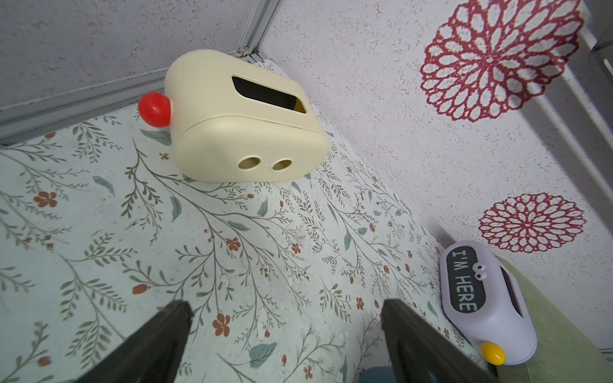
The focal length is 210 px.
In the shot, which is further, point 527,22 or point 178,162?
point 527,22

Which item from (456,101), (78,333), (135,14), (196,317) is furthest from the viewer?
(456,101)

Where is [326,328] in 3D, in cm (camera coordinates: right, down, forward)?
(4.2, 15.8, 26.0)

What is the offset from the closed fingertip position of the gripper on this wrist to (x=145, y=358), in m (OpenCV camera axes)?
(-0.045, -0.002, -0.029)

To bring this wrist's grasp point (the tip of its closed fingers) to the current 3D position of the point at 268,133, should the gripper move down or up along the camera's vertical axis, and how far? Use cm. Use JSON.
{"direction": "up", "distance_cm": 10.3}

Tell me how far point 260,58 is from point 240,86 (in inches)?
13.17

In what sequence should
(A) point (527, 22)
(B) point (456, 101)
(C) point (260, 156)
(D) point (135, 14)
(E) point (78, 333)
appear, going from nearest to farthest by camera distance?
(E) point (78, 333)
(C) point (260, 156)
(D) point (135, 14)
(A) point (527, 22)
(B) point (456, 101)

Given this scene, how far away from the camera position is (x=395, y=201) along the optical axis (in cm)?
51.9

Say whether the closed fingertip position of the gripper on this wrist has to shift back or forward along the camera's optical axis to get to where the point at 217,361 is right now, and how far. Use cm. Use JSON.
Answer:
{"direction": "forward", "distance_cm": 9.1}

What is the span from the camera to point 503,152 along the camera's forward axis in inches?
17.30

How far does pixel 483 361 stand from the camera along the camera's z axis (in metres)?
0.427

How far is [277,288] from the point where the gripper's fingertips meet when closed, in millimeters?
163

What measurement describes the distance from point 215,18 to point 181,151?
305mm

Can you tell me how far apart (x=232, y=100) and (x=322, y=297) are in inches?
9.50

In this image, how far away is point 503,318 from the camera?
0.354m

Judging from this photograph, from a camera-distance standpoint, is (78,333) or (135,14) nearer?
(78,333)

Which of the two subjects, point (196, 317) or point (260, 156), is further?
point (260, 156)

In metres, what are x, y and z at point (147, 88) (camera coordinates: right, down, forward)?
(-0.217, -0.144, 0.324)

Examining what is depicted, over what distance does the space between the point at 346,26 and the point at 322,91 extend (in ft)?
0.412

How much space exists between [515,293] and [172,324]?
59.2cm

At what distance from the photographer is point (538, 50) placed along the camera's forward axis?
346 mm

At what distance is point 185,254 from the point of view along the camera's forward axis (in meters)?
0.210

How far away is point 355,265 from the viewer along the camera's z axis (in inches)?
13.31

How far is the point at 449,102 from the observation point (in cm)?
43.0

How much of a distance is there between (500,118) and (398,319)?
1.715ft

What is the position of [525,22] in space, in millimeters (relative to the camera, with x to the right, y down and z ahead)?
(366, -244, 335)

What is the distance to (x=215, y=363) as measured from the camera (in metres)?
0.185
